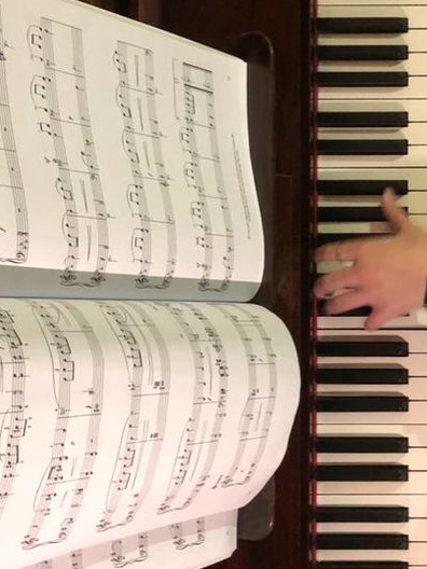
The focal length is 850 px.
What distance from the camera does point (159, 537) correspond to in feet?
3.10

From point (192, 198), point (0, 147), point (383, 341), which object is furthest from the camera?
point (383, 341)

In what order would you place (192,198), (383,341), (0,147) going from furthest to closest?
(383,341) → (192,198) → (0,147)

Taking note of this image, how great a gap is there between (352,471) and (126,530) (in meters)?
0.39

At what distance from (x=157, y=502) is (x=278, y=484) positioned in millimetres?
266

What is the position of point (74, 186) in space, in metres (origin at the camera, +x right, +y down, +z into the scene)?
(-0.13, -0.09, 0.79)

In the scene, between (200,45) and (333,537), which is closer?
(200,45)

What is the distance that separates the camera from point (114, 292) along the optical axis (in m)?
0.85

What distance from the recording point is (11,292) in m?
0.77

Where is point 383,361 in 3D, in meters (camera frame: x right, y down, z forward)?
(0.22, 0.10, 1.12)

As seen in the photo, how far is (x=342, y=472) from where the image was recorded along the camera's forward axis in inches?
44.6

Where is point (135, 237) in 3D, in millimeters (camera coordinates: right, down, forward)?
(-76, -46, 837)

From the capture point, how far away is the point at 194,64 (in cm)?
91

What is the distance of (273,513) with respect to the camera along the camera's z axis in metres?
1.07

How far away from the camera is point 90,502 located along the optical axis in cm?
78

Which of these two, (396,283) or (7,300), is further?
(396,283)

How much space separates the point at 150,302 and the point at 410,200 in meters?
0.40

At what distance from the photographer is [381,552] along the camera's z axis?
1.14 metres

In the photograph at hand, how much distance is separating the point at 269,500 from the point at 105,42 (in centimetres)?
58

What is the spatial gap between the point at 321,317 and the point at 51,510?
0.47 meters

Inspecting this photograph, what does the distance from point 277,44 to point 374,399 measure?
47 centimetres

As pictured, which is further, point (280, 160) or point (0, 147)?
point (280, 160)

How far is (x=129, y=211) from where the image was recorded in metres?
0.83
